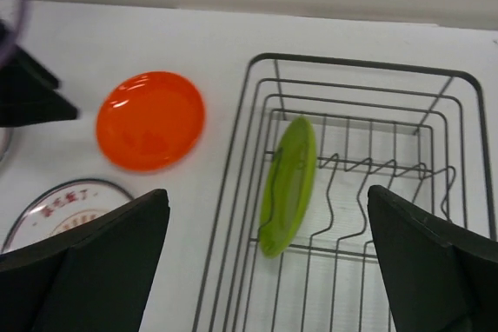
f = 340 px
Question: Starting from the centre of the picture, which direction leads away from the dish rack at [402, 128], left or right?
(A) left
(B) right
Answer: A

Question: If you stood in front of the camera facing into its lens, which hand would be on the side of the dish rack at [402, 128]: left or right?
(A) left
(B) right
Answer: A

